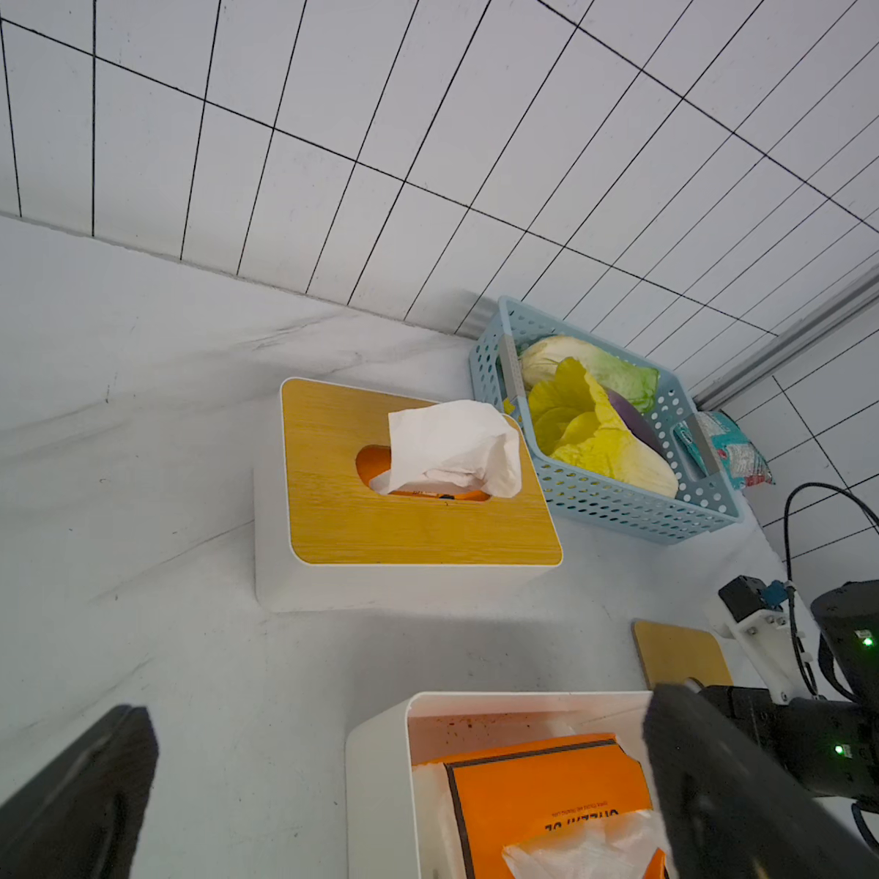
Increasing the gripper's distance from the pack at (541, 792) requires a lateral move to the left.
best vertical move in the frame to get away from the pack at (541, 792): up
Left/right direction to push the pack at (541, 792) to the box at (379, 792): left.
